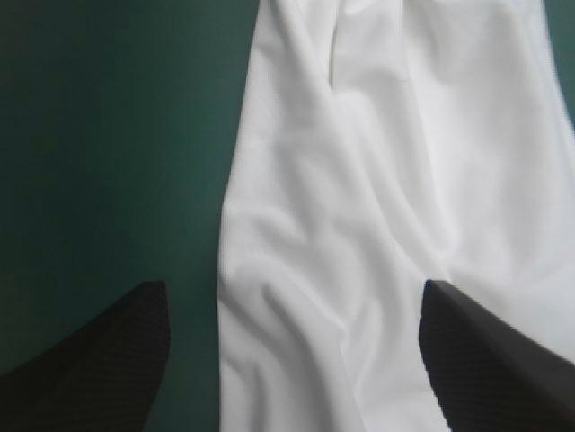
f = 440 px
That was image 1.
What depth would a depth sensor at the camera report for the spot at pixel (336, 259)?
0.237m.
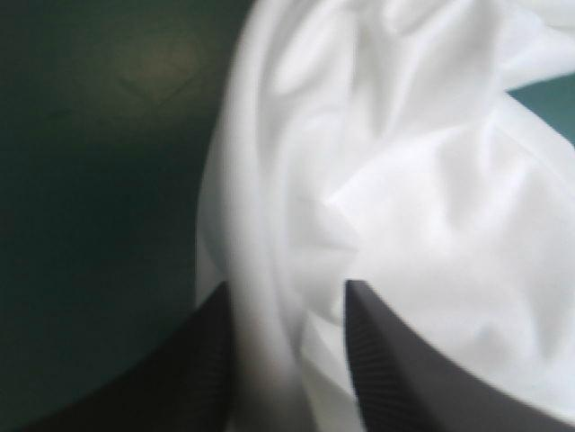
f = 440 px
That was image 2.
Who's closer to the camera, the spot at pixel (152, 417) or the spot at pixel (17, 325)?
The spot at pixel (152, 417).
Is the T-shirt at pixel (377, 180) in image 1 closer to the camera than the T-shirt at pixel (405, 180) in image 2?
No.
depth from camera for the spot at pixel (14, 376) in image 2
0.159m.
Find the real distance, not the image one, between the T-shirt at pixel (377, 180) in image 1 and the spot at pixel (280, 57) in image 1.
0.089m.
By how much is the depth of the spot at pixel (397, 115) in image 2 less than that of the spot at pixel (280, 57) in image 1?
0.076m.
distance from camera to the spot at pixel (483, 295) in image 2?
0.180m.
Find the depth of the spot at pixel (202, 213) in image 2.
0.163m.
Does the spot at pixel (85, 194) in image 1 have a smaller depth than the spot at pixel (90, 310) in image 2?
No.
